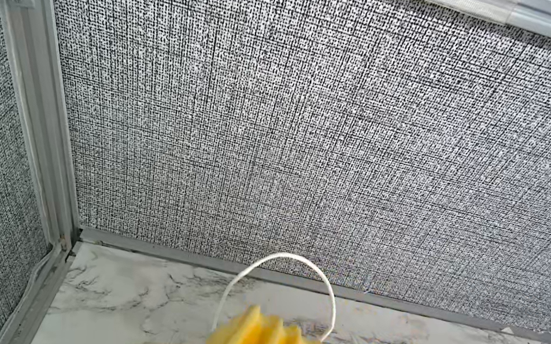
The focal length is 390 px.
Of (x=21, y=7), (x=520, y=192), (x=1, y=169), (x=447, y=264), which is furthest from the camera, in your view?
(x=447, y=264)

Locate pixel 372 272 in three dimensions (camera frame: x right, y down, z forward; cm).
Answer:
(16.6, 16.5, 67.5)

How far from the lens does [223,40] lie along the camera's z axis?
1.542 feet

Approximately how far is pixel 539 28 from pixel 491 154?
0.585 ft

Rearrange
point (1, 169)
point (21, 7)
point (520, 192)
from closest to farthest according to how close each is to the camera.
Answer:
point (21, 7) < point (1, 169) < point (520, 192)

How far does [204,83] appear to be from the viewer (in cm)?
50.1

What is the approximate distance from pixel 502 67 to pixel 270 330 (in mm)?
449

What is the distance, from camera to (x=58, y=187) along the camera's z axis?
55.6cm

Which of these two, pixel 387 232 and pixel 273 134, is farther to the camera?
pixel 387 232

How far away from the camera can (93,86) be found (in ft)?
1.660

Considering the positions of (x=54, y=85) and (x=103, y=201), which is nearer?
(x=54, y=85)

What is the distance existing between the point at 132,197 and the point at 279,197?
23.5 centimetres

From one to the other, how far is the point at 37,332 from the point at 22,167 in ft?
0.680

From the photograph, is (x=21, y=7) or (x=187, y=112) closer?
(x=21, y=7)

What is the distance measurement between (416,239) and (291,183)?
0.227 metres

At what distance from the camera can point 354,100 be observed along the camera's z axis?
1.673 ft

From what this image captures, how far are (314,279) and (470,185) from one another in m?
0.279

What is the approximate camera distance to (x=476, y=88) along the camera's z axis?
498 mm

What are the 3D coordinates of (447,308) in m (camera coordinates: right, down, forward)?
(0.310, 0.234, 0.710)

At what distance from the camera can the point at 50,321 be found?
49.5cm

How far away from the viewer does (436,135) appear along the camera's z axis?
53.6 cm

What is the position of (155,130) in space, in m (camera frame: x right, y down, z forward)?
(-0.170, -0.053, 0.539)

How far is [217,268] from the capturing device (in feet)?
2.062
